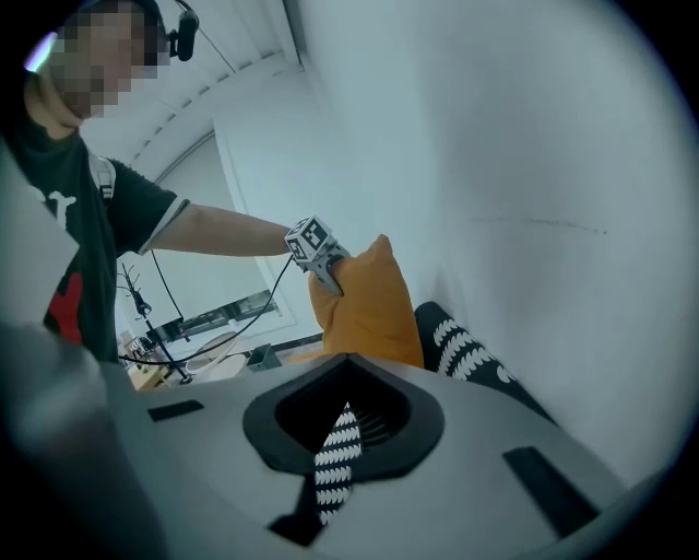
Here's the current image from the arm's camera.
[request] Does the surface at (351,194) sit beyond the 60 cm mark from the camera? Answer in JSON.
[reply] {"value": true}
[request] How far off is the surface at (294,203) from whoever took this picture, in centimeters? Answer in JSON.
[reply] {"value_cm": 119.0}
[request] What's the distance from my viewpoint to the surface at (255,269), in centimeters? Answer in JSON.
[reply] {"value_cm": 141.6}
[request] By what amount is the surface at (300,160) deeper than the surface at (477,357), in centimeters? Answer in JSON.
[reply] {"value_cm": 78.9}
